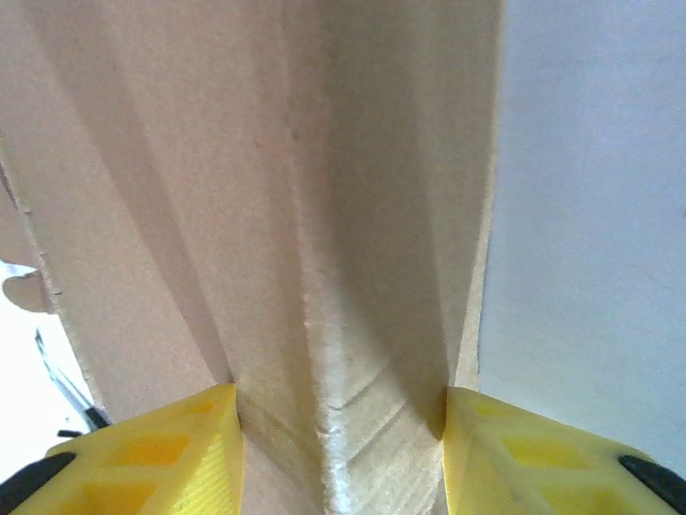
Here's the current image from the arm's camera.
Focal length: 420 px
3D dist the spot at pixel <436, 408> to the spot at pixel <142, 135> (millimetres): 82
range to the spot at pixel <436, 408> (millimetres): 91
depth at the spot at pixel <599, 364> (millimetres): 83
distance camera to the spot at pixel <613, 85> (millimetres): 67
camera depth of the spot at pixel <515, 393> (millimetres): 98
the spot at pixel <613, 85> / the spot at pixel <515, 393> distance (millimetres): 67
